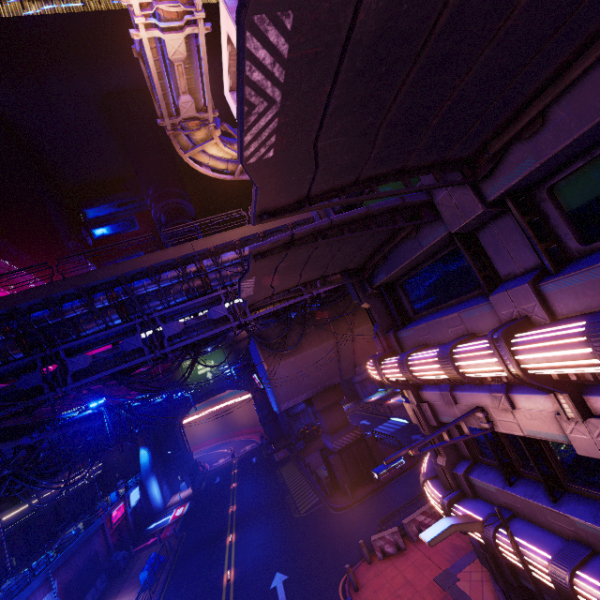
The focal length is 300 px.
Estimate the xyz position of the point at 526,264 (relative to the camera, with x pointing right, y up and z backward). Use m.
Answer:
(4.28, 0.66, -5.67)

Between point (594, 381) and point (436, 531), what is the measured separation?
4.28 meters

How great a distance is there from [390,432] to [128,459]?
37977 millimetres

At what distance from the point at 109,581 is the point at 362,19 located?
3898 cm

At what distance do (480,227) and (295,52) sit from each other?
554 cm

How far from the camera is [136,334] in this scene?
56.1 feet

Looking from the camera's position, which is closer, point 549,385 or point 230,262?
point 549,385

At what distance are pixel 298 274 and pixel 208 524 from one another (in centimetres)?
3163

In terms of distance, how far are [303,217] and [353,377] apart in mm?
40062

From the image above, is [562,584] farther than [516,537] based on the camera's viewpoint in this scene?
No

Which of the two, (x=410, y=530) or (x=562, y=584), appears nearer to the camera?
(x=562, y=584)

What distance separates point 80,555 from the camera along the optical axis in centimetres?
2436

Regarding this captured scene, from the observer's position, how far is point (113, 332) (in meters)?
17.3

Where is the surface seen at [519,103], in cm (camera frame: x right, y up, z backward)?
(306, 273, -417)

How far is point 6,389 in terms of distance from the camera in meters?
15.3

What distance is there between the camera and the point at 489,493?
8375 millimetres

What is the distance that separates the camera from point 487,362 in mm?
5727

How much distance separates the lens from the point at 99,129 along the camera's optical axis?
60.0 m

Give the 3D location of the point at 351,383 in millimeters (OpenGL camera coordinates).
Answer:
(9373, -15392, -55031)

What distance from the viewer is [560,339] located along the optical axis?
437 cm

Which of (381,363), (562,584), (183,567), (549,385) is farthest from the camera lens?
(183,567)

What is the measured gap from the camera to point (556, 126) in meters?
4.21

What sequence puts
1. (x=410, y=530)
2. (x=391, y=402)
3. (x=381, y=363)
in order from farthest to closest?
(x=391, y=402), (x=410, y=530), (x=381, y=363)
